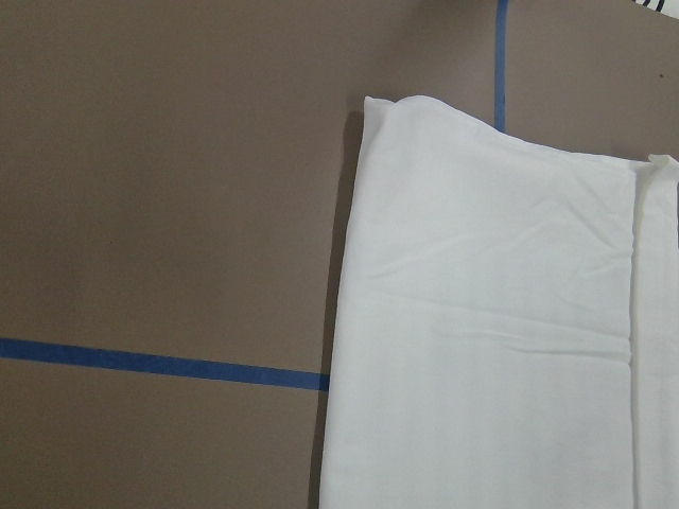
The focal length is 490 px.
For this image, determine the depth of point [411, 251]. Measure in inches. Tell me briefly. The camera sees point [411, 251] at a depth of 13.3 inches.
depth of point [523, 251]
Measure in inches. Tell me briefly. Point [523, 251] has a depth from the camera of 14.6 inches.
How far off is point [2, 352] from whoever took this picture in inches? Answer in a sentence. The distance between the camera and point [2, 352] comes out to 10.0 inches.
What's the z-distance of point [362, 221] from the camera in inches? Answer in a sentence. In this image, the depth of point [362, 221] is roughly 13.0 inches.
